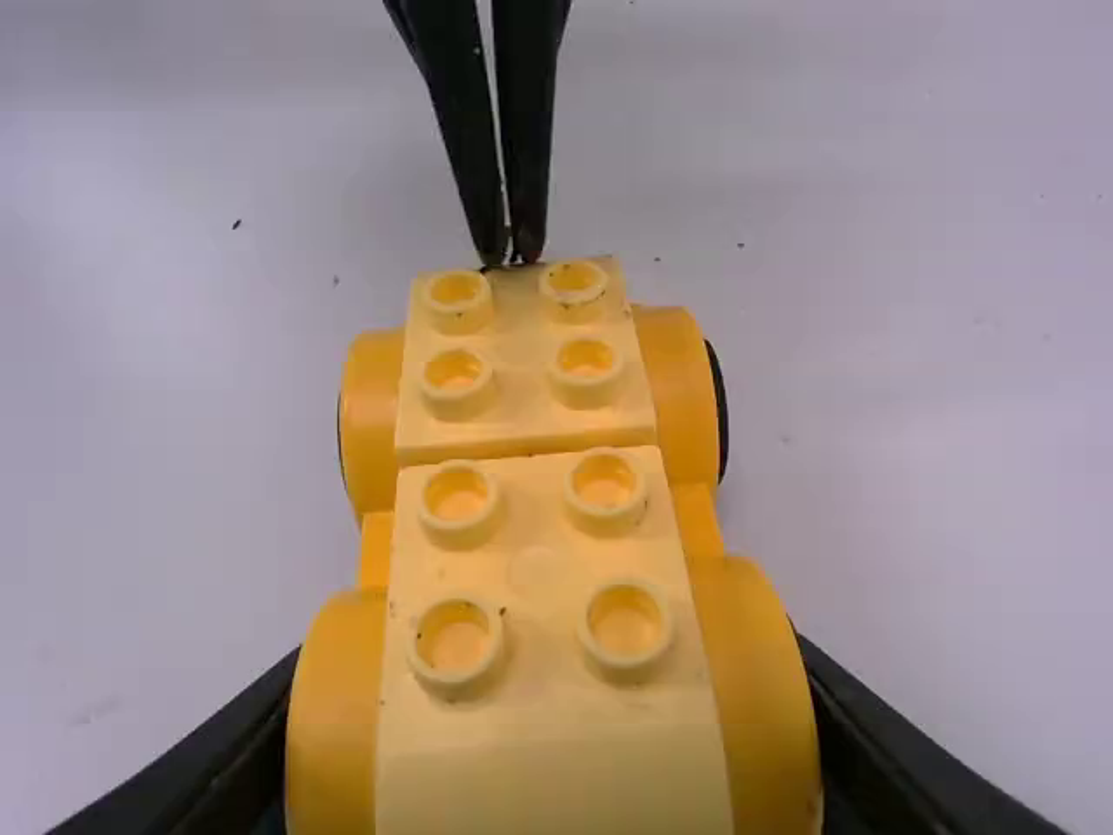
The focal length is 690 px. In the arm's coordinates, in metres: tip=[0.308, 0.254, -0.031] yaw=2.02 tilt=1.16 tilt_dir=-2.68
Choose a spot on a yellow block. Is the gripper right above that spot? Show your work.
Yellow block: at (546, 705)
Going straight down, the gripper lands at: (563, 675)
Gap right in the image: about -0.001 m
Gap up in the image: about -0.012 m
Image right, in the arm's axes = (cos(yaw), sin(yaw)) = (cos(2.02), sin(2.02)) = (-0.434, 0.901)
Image up, in the arm's axes = (-sin(yaw), cos(yaw)) = (-0.901, -0.434)
Move = gap right * image right + gap up * image up = -0.001 * (-0.434, 0.901) + (-0.012) * (-0.901, -0.434) = (0.011, 0.004) m
Goal = tip + move = (0.308, 0.254) + (0.011, 0.004) = (0.319, 0.258) m
Distance to move = sqrt(0.011^2 + 0.004^2) = 0.012 m
Lined up (within 0.02 m)? 0.012 < 0.02, so yes
